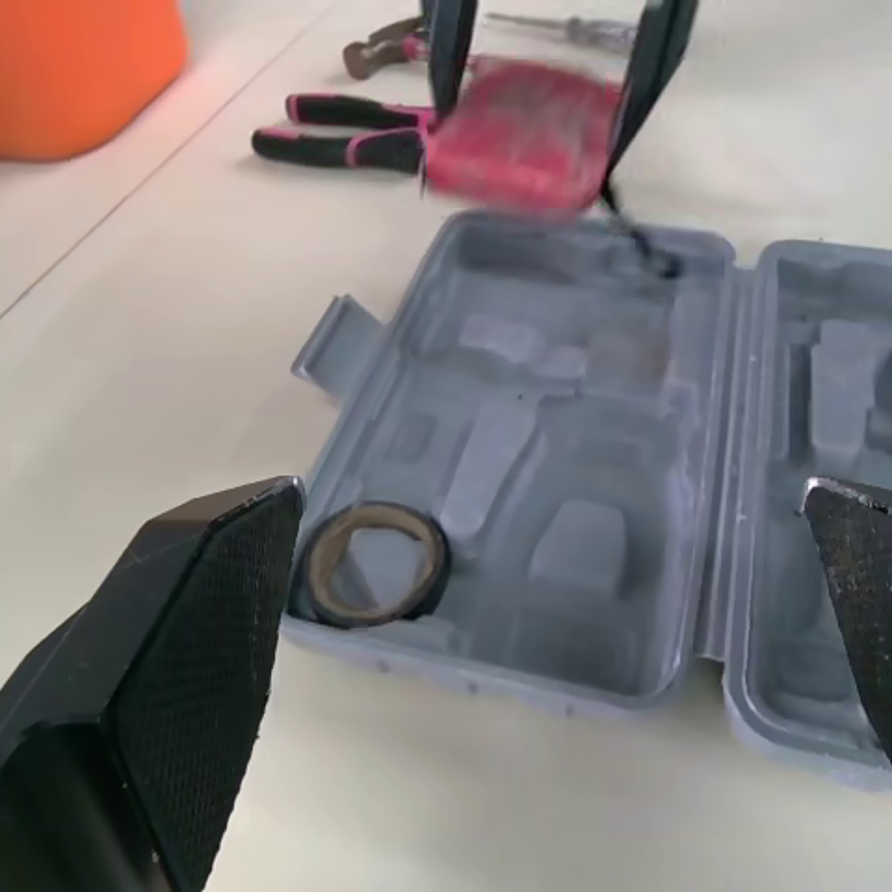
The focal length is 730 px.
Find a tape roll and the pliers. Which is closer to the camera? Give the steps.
Tape roll: at (327, 547), depth ~ 21.9 cm
Pliers: at (394, 147), depth ~ 36.5 cm
Compare the depths: 21.9 < 36.5
Closer: tape roll
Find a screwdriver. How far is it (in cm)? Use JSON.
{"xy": [584, 32], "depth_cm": 45.0}
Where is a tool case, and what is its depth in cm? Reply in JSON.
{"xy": [612, 432], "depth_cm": 24.8}
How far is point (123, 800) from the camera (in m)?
0.059
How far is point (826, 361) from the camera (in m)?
0.249
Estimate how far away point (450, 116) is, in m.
0.241
